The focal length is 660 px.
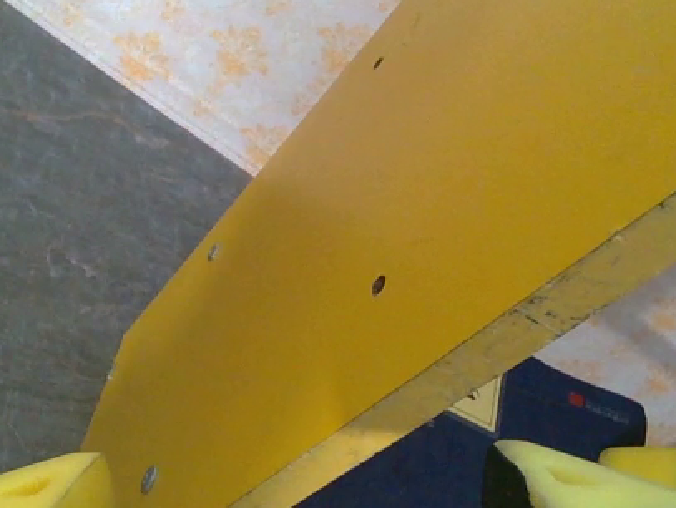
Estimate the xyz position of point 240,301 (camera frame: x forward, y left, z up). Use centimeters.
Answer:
(25.7, 3.9, -1.9)

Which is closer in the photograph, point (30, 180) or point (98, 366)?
point (98, 366)

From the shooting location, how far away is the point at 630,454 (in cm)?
29.5

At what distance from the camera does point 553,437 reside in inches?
11.49

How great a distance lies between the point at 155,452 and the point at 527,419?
15.8cm

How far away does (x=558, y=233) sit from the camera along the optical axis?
0.120 metres

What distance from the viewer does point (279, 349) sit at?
19.9 centimetres

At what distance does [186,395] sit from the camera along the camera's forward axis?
0.252 meters

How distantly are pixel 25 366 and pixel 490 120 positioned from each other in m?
0.327

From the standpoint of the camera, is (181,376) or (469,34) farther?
(181,376)

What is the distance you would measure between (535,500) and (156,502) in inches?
6.94

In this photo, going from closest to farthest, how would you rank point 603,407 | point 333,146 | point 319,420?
point 319,420, point 333,146, point 603,407

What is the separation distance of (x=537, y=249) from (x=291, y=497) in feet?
0.297

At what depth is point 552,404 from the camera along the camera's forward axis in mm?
300

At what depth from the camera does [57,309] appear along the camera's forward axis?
0.415 m

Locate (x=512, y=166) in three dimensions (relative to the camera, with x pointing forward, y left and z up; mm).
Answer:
(143, -37, 19)

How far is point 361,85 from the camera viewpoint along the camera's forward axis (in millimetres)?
267

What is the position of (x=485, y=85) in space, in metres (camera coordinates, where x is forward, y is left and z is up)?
(0.171, -0.038, 0.044)

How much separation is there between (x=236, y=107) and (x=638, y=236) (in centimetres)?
53.3

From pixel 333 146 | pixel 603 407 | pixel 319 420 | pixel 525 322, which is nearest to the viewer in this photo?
pixel 525 322

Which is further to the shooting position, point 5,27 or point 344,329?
point 5,27

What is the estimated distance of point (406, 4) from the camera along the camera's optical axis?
270 millimetres

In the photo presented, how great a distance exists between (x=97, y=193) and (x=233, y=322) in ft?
0.977
